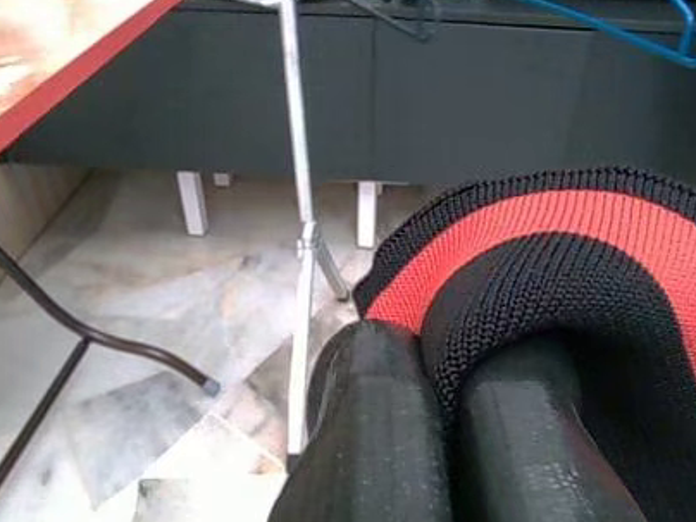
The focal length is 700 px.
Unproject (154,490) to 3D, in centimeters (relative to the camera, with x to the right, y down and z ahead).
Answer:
(-30.1, 35.7, 108.6)

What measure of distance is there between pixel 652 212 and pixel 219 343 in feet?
4.321

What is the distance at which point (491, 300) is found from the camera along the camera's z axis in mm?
82

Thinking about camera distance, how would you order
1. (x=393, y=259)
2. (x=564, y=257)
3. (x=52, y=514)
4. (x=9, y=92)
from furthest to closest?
1. (x=52, y=514)
2. (x=9, y=92)
3. (x=393, y=259)
4. (x=564, y=257)

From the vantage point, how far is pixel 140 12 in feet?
2.125

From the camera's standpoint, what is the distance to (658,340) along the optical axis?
8.7cm

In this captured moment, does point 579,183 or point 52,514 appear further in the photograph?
point 52,514

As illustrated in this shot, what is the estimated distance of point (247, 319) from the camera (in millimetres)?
1423

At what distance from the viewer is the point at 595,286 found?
85 millimetres

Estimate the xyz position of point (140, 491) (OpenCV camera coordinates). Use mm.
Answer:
(-321, 358, 1084)

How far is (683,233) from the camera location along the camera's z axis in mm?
90

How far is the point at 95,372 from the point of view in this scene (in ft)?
4.278

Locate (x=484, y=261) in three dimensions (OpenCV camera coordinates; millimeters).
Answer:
(17, 0, 89)

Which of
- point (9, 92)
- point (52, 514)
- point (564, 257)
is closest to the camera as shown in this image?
point (564, 257)

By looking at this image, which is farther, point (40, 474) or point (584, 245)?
point (40, 474)

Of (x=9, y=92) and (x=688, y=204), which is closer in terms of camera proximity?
(x=688, y=204)

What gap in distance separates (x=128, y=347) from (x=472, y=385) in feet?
3.908

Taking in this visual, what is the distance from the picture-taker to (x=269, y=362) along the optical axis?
1317 millimetres

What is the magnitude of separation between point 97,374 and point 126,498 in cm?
29.8

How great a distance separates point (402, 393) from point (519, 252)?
27 millimetres

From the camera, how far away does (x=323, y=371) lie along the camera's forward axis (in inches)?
4.07
